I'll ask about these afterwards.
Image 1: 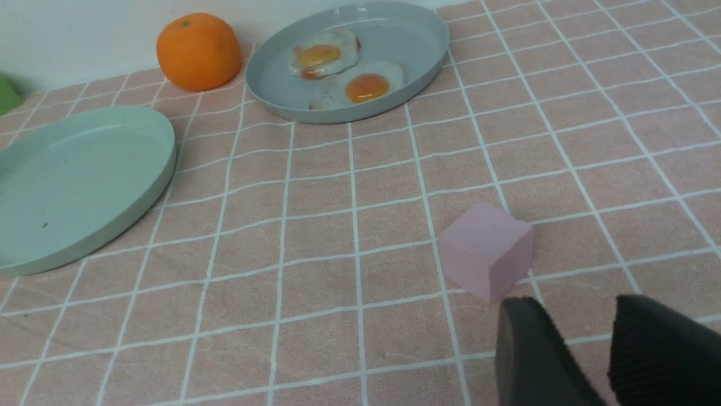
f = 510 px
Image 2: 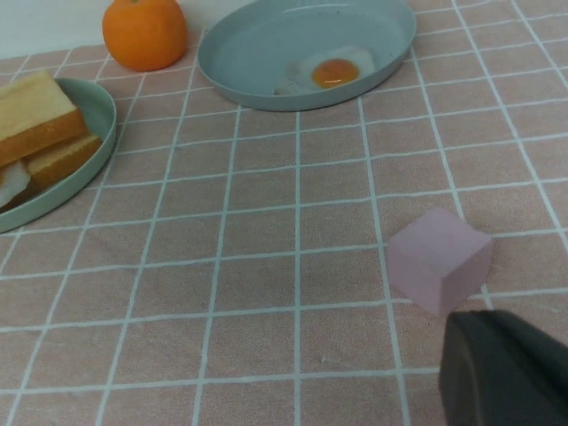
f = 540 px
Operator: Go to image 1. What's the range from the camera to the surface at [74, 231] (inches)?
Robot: 14.8 inches
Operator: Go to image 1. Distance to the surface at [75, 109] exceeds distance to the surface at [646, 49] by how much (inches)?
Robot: 4.6 inches
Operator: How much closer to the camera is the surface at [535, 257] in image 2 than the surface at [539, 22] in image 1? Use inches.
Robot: 7.2 inches
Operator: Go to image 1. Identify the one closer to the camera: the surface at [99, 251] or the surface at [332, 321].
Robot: the surface at [332, 321]
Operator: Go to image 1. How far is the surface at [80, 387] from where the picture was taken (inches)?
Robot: 11.2 inches
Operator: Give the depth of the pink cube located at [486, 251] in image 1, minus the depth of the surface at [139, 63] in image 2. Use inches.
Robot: -9.5 inches
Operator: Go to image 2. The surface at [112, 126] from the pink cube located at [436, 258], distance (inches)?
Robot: 10.6 inches
